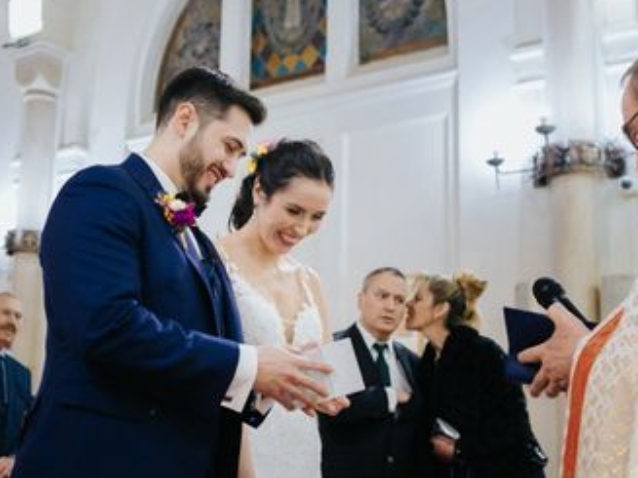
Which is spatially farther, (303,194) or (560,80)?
(560,80)

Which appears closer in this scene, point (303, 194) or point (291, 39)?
point (303, 194)

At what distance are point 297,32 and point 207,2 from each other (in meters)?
1.12

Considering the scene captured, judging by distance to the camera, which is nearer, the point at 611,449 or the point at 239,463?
the point at 611,449

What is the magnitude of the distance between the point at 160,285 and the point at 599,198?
524 cm

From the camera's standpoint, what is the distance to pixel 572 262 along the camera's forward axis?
6.77 metres

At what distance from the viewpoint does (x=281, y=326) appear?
307 centimetres

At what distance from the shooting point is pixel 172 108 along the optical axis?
236cm

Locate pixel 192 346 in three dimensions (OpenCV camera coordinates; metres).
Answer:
(-0.23, 0.20, 1.99)

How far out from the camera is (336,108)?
852 cm

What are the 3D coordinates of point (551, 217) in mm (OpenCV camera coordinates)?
(1480, -135, 7024)

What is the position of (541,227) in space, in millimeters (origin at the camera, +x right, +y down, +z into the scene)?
(1446, -75, 7162)

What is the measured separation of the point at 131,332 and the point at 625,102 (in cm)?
100

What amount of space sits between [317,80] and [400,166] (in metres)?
1.22

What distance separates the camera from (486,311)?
7.37m

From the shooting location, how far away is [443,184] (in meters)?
7.80

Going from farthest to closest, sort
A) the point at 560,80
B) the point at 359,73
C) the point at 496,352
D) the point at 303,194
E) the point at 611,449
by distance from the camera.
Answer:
the point at 359,73
the point at 560,80
the point at 496,352
the point at 303,194
the point at 611,449

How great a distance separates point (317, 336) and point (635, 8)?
477 centimetres

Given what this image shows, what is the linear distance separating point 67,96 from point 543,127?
508 centimetres

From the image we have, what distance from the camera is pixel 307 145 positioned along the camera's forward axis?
10.3 ft

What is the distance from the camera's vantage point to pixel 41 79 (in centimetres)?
1000

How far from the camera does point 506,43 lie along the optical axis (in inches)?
301

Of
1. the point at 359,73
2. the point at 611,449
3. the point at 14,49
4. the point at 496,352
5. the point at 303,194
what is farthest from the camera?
the point at 14,49
